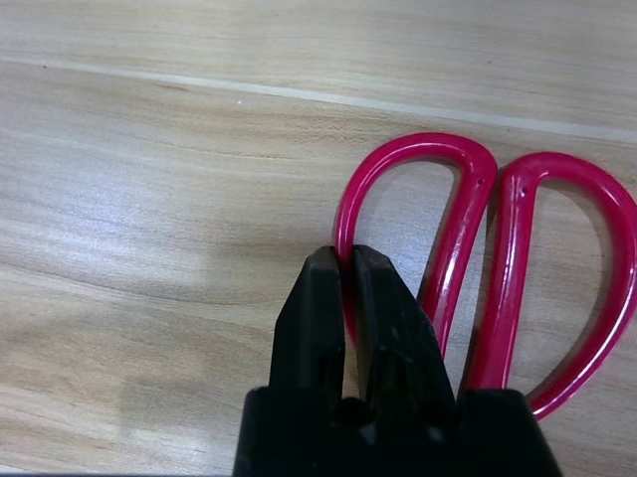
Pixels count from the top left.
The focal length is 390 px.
Quick one: depth of the red-handled scissors at <509, 260>?
[A] 17.9 centimeters
[B] 10.9 centimeters
[B]
What's the range from the camera to the spot at <150, 65>?
[A] 26.7 centimeters
[B] 13.5 centimeters
[B]
Checking: how far is the spot at <263, 64> from my camera right now?
[A] 84.0 centimeters
[B] 13.1 centimeters
[C] 24.3 centimeters
[D] 45.2 centimeters
[B]
How far does the camera sit from the spot at <202, 22>?
[A] 2.8 centimeters
[B] 4.7 centimeters
[C] 8.0 centimeters
[D] 13.5 centimeters
[D]
